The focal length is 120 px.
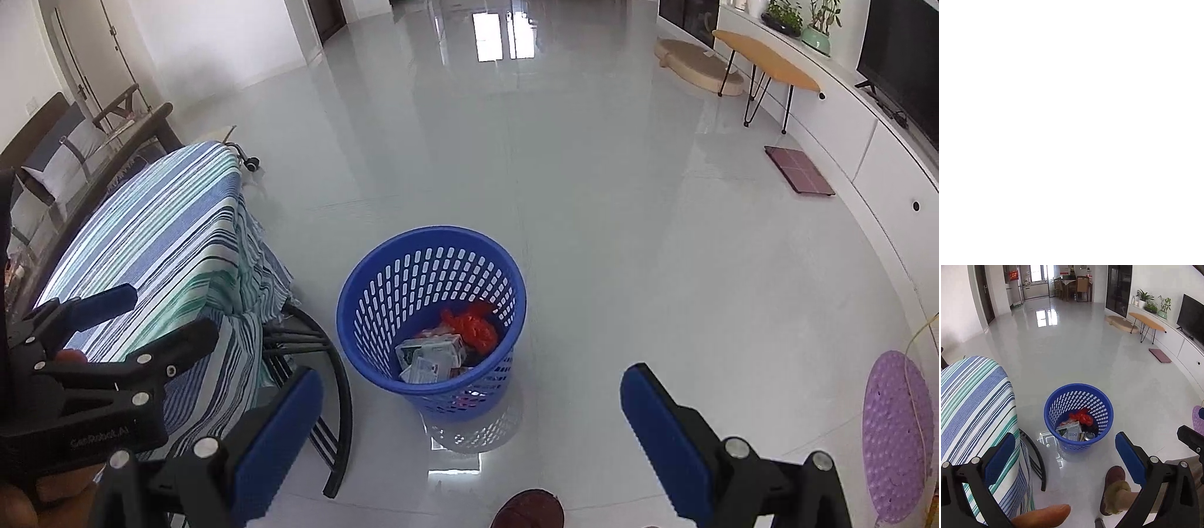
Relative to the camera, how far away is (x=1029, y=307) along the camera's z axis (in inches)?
107.50

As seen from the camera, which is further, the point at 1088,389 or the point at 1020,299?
the point at 1020,299

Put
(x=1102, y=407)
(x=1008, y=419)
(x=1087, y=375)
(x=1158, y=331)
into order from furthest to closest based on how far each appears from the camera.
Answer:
(x=1158, y=331) → (x=1087, y=375) → (x=1102, y=407) → (x=1008, y=419)

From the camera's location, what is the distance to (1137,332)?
61.19 inches

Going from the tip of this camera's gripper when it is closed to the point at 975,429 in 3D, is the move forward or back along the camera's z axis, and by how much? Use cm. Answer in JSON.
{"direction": "forward", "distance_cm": 3.5}

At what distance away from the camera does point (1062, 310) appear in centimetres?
229.2

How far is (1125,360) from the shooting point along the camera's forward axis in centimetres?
108.4

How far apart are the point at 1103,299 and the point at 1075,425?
13.154ft

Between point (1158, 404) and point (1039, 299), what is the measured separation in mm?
5123

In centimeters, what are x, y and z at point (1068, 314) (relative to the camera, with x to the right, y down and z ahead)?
(-5.7, -157.3, 200.8)

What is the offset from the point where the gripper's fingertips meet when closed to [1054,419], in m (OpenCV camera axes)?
(-0.074, 0.066, 0.439)

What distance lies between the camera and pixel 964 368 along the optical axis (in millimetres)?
279

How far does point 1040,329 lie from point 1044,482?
5.906ft

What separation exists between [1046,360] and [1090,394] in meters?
0.693

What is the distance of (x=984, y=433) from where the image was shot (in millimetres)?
163

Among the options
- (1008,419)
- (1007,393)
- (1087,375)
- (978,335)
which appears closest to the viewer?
(1008,419)

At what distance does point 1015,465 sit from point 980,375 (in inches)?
9.62

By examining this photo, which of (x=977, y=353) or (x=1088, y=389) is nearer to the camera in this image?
(x=1088, y=389)

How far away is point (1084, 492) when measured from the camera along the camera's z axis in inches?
18.48

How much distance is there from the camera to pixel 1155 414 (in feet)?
2.408

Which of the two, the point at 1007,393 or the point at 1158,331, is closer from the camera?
the point at 1007,393

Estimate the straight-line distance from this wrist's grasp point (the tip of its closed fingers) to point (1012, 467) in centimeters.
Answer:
9.6

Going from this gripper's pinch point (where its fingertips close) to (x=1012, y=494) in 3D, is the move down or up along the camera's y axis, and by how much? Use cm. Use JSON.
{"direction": "down", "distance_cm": 9.6}

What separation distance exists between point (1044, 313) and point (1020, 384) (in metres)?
2.081

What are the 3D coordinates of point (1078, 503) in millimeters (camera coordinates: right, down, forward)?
(38, 514, 431)

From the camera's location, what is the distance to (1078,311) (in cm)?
214.7

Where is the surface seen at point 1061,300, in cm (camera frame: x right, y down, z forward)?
(-29.5, -317.9, 317.3)
